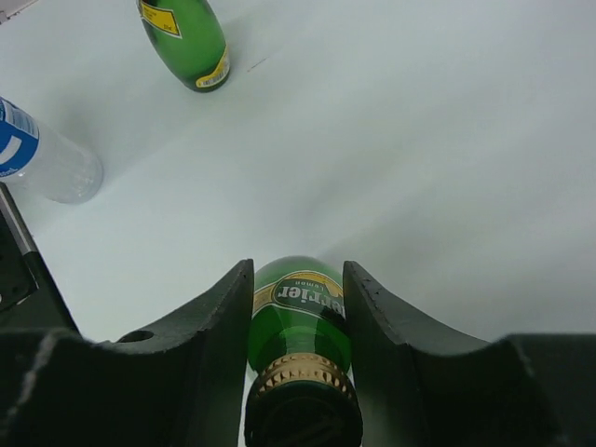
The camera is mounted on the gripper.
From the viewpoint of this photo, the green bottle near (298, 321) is 13.0 cm away.
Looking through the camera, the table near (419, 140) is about 38.5 cm away.
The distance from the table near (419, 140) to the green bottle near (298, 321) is 31.1 cm.
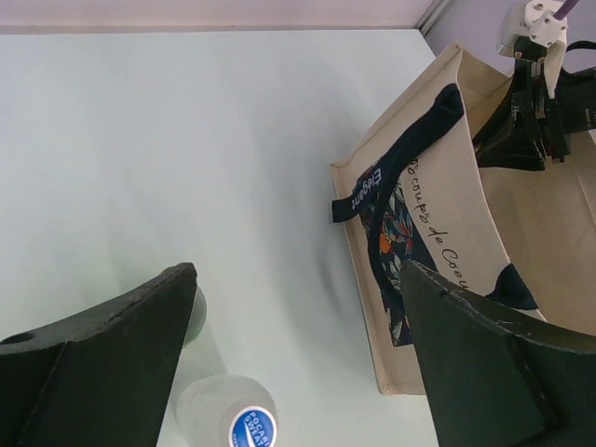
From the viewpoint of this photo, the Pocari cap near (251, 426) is 21.3 cm away.
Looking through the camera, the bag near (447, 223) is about 33.7 cm away.
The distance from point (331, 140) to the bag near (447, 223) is 30.6 cm.
